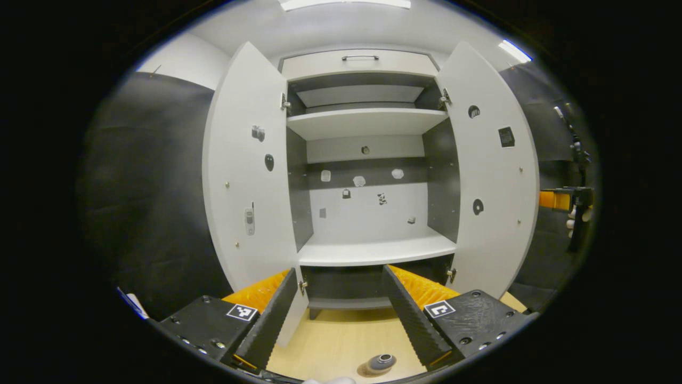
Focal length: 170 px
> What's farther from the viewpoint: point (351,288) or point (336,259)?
point (351,288)
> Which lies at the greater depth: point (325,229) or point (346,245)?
point (325,229)
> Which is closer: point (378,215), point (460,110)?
point (460,110)
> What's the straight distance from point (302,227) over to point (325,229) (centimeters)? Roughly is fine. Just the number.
15
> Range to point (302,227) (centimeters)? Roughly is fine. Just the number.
56
